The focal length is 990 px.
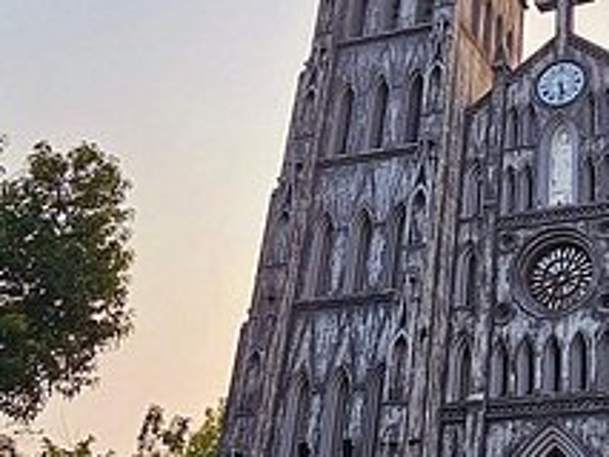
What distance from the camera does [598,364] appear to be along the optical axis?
66.0ft

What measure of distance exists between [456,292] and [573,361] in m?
3.50

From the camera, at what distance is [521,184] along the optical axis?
2345 centimetres

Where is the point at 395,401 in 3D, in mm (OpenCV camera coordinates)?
(2090, 3676, 21685)

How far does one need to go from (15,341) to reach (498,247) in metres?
10.0

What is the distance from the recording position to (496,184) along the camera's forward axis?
23697 millimetres

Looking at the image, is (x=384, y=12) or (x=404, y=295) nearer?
(x=404, y=295)

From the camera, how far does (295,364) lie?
2413 centimetres

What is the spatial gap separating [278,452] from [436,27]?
454 inches

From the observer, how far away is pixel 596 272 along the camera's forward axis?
832 inches

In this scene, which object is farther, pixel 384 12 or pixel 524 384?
pixel 384 12

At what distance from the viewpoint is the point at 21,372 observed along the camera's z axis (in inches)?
846

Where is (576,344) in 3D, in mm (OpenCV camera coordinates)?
(5800, 2509, 20641)

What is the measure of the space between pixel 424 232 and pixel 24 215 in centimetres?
824

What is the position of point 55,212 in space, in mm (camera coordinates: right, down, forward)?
(-4782, -398, 22561)

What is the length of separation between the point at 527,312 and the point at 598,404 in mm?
2851

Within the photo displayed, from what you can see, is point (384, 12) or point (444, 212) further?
point (384, 12)

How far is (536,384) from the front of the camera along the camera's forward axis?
20.9 metres

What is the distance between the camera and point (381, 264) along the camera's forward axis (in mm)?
24399

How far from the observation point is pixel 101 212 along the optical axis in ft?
74.9

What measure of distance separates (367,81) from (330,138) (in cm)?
196
